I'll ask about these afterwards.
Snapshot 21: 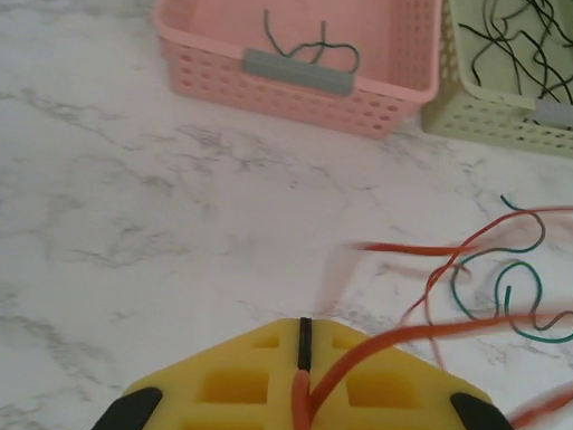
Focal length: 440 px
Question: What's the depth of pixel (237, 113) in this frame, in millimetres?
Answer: 375 millimeters

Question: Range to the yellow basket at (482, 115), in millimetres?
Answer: 360 millimeters

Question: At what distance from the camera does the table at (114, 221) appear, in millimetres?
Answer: 325 millimeters

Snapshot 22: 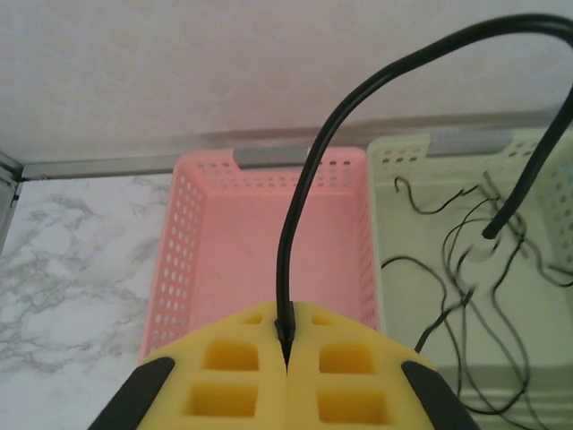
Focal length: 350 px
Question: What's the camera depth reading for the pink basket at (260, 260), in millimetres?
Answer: 411 millimeters

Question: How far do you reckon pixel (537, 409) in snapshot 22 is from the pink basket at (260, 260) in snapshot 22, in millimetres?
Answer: 309 millimeters

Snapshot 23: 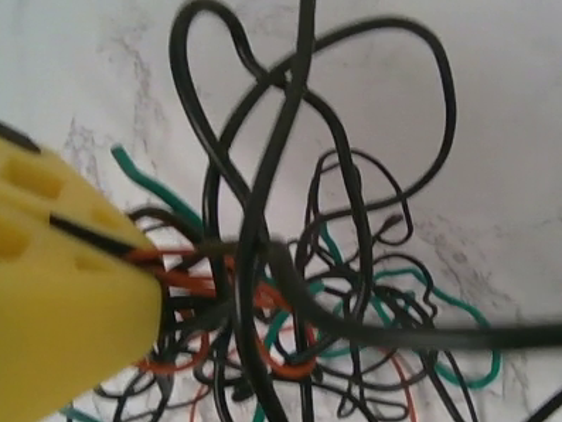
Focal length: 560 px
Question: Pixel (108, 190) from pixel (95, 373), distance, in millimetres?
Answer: 237 millimeters

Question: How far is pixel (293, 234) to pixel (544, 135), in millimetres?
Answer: 109 millimeters

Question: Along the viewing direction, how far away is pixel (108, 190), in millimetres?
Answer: 318 millimeters

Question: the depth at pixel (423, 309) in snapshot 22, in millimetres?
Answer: 368 millimeters

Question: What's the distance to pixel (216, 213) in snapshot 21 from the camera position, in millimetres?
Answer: 341 millimeters

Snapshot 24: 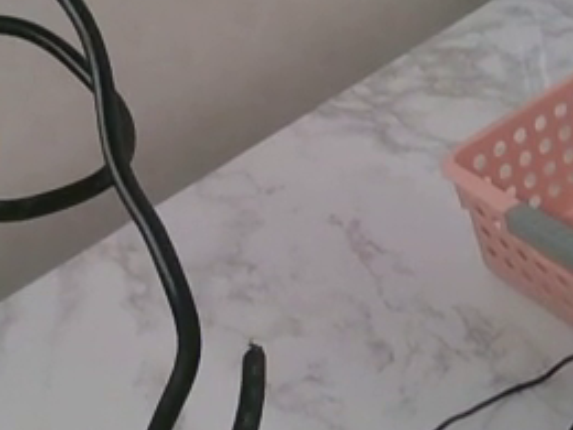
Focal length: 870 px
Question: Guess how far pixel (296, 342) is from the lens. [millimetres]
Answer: 532 millimeters

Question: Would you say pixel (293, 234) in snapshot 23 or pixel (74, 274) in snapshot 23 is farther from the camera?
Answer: pixel (293, 234) in snapshot 23

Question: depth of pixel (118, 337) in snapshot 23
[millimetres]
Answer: 94 millimeters

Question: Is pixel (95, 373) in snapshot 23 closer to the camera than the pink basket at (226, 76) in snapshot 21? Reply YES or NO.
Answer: YES

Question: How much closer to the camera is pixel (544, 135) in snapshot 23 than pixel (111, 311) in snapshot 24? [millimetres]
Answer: 412 millimeters

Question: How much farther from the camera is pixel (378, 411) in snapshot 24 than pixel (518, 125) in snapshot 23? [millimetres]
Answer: 260 millimeters

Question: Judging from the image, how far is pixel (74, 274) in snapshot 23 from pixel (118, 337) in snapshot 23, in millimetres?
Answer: 14 millimeters

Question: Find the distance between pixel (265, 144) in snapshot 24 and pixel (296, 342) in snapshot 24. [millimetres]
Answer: 250 millimeters

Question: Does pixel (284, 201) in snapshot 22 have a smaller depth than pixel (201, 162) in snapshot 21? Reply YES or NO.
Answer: NO

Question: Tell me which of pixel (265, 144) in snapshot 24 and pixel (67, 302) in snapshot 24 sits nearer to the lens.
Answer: pixel (67, 302) in snapshot 24

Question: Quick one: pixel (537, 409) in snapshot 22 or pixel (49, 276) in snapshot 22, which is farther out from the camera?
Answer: pixel (49, 276) in snapshot 22

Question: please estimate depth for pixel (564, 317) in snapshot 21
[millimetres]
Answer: 363 millimeters

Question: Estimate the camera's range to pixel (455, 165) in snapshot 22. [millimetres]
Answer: 384 millimeters

